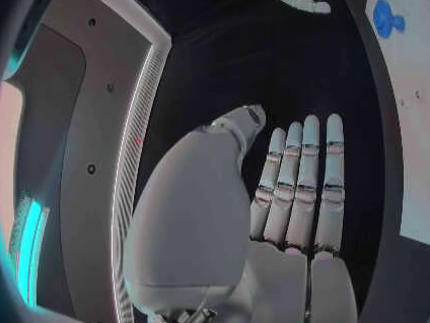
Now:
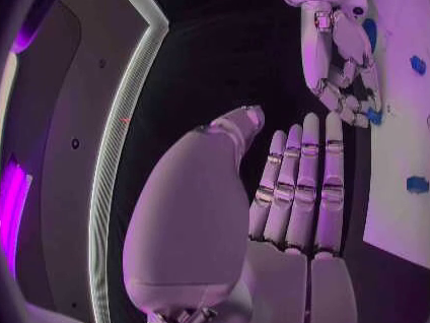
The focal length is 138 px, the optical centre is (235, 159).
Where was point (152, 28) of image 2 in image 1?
[155, 46]
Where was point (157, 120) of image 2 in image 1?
[170, 136]
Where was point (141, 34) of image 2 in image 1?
[145, 53]
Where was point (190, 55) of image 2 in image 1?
[196, 66]
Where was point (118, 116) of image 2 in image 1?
[131, 136]
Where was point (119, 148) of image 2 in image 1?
[135, 169]
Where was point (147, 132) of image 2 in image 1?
[161, 149]
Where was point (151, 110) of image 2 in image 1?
[163, 126]
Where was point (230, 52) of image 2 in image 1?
[236, 56]
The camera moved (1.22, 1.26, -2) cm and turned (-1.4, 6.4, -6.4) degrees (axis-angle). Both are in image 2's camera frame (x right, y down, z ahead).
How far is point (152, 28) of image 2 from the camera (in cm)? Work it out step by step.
In image 1: (155, 46)
Lens distortion: too large to triangulate
Depth by eye: about 115.8 cm
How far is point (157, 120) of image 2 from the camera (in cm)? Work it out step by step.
In image 1: (170, 136)
Lens distortion: too large to triangulate
Depth by eye: about 89.5 cm
